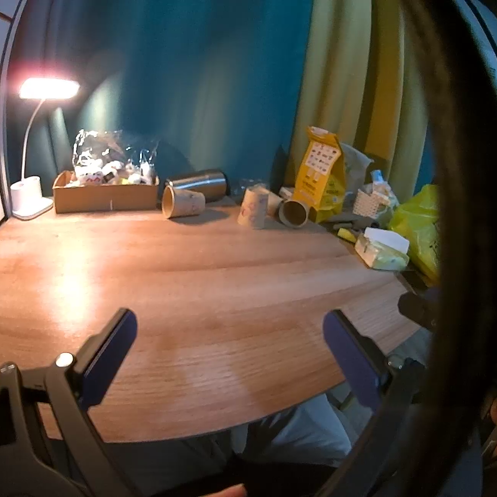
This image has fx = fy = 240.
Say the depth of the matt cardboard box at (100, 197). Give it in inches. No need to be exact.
~19 inches

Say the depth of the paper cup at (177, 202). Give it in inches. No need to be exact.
~19 inches

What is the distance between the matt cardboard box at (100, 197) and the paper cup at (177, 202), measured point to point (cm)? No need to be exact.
~18 centimeters

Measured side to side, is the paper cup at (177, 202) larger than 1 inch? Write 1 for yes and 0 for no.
1

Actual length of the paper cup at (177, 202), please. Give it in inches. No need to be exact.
~4 inches

